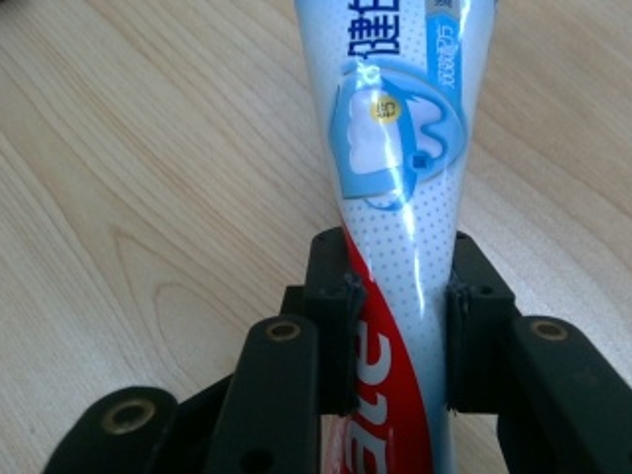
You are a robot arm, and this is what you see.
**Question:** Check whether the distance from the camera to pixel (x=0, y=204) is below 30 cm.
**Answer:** Yes

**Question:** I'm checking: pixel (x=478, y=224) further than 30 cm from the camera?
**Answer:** No

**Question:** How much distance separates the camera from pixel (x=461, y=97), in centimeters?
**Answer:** About 8.0 cm

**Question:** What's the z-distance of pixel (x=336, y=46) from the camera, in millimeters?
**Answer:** About 83 mm

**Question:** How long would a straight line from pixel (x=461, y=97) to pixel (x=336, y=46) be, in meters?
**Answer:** About 0.026 m

